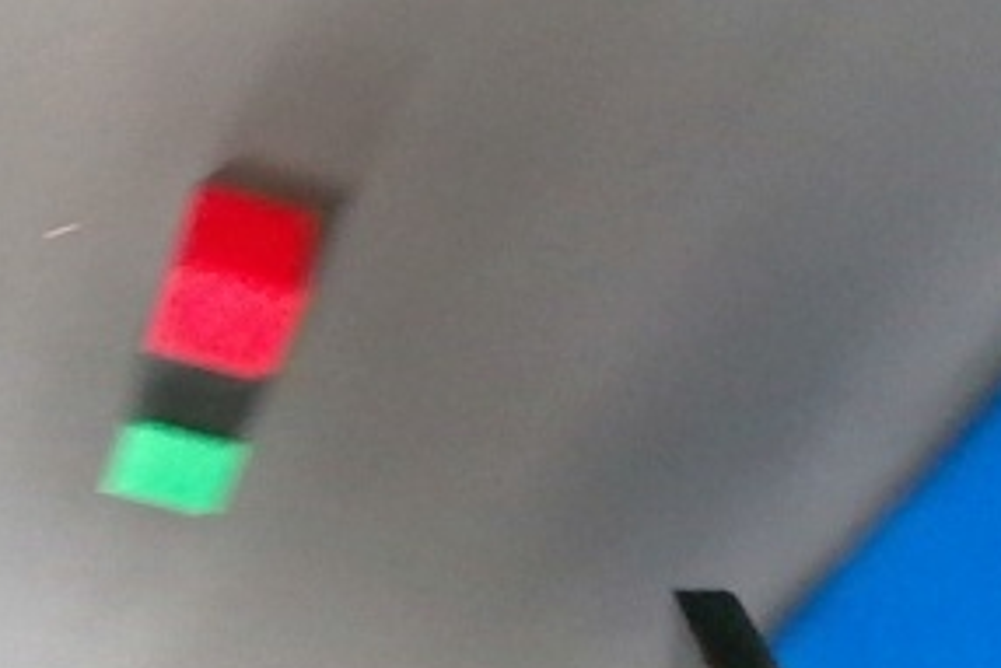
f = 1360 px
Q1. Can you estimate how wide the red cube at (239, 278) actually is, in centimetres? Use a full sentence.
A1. Side to side, the width of the red cube at (239, 278) is about 3.6 centimetres.

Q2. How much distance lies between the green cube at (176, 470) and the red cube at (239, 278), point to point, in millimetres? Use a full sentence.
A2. Measured in 3D, the distance from the green cube at (176, 470) to the red cube at (239, 278) is 79 millimetres.

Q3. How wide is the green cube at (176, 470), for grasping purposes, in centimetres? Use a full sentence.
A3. The span of the green cube at (176, 470) from edge to edge is 3.8 centimetres.

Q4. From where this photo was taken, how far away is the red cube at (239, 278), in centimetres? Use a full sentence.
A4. Seen from the camera, the red cube at (239, 278) lies at a depth of 35.6 centimetres.

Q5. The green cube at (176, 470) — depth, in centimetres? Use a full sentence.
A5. Seen from the camera, the green cube at (176, 470) lies at a depth of 40.1 centimetres.

